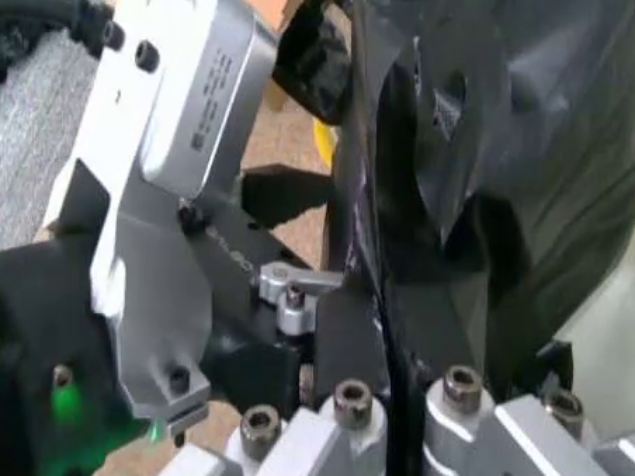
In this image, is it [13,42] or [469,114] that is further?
[13,42]

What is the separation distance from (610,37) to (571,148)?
21 millimetres

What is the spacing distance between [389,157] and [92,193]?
0.086m

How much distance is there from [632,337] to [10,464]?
0.349 metres

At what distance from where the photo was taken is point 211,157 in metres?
0.126

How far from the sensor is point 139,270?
0.122m

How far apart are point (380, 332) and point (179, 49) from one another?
71 millimetres

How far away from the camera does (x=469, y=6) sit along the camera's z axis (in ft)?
0.383

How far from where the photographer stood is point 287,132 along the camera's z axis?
0.555 m

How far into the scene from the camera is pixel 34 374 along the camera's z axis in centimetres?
11.2

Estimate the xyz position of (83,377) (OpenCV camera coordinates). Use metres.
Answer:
(-0.061, 0.027, 0.119)

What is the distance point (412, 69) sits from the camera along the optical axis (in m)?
0.112

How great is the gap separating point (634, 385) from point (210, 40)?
0.326 m

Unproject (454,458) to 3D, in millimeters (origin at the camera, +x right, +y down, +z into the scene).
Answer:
(26, 31, 84)

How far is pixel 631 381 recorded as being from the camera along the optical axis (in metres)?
0.303

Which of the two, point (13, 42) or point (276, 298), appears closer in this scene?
point (276, 298)

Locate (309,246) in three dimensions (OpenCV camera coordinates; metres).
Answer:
(-0.008, 0.007, 0.509)

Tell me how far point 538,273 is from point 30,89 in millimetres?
846

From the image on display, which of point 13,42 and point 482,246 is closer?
point 482,246

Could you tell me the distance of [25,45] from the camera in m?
0.777

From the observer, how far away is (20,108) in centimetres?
75.9
